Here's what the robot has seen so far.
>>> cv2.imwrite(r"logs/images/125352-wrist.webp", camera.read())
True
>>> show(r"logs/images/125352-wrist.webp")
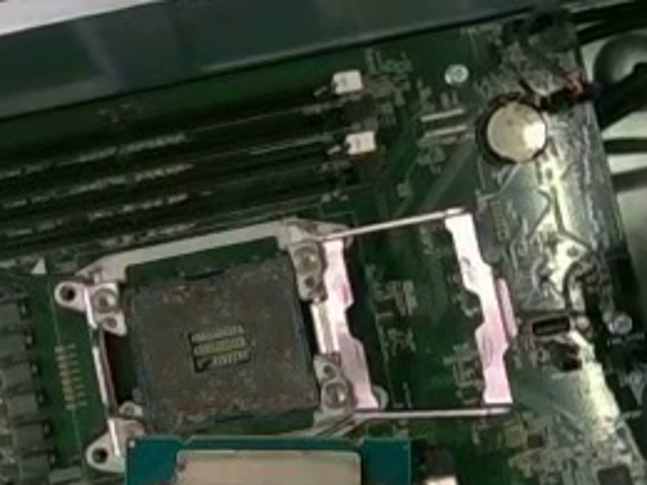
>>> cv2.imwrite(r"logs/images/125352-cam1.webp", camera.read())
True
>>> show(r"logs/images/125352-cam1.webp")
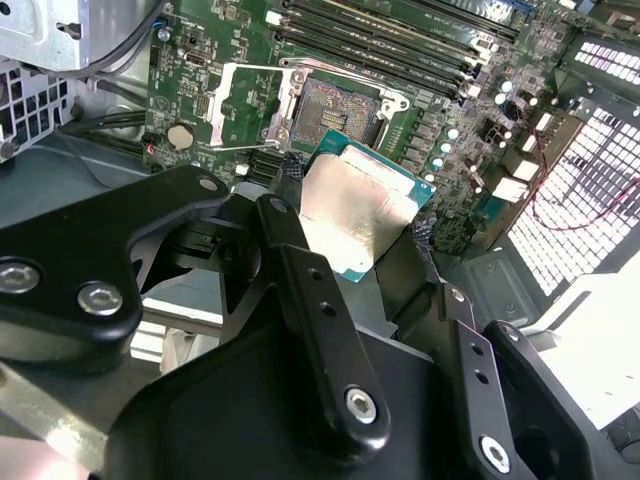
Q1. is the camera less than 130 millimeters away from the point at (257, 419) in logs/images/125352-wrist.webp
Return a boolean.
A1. false

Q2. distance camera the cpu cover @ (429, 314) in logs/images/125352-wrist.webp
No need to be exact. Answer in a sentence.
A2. From the look of it, the cpu cover @ (429, 314) in logs/images/125352-wrist.webp is 344 millimeters from the camera.

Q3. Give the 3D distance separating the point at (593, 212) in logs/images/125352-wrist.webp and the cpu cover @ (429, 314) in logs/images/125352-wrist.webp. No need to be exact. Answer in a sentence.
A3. Taking depth into account, the point at (593, 212) in logs/images/125352-wrist.webp and the cpu cover @ (429, 314) in logs/images/125352-wrist.webp are 66 millimeters apart.

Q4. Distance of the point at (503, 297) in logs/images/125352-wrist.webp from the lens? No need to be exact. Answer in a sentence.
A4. Looking through the camera, the point at (503, 297) in logs/images/125352-wrist.webp is about 346 millimeters away.

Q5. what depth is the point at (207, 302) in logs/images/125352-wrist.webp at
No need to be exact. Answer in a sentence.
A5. The depth of the point at (207, 302) in logs/images/125352-wrist.webp is 334 millimeters.

